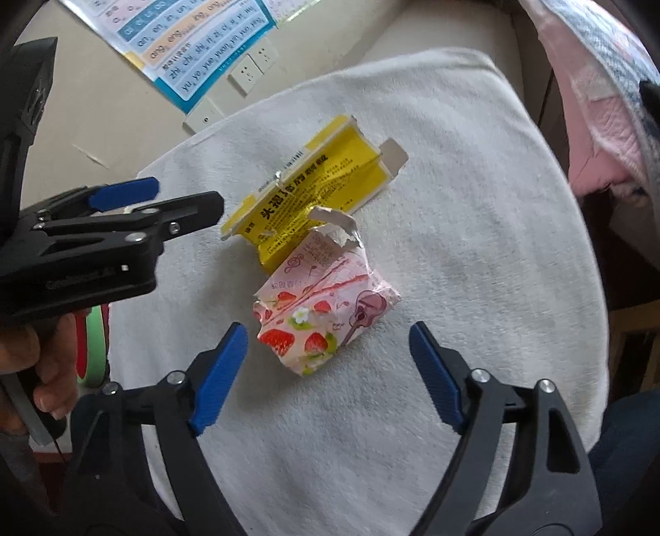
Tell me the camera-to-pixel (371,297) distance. Approx. 128 millimeters.
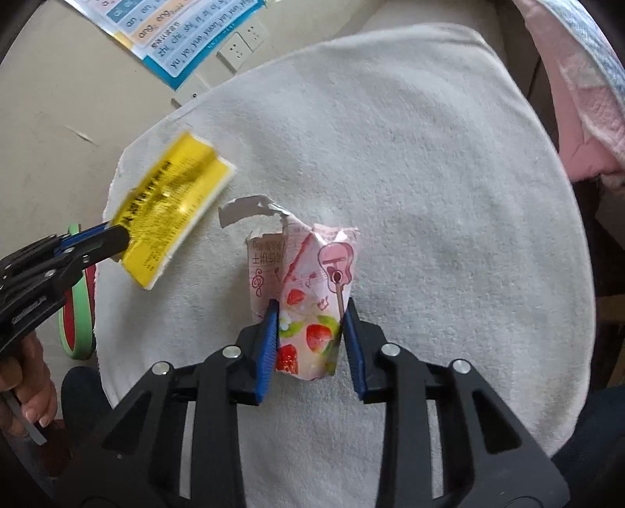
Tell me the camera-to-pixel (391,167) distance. Approx. 141 millimeters.
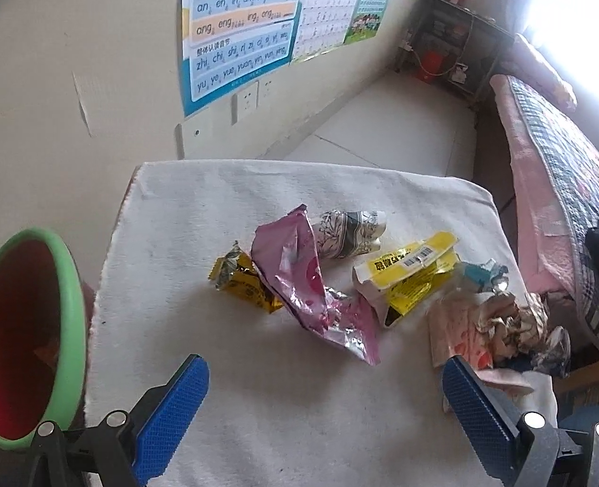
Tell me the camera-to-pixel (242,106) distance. Approx. 649 millimeters.
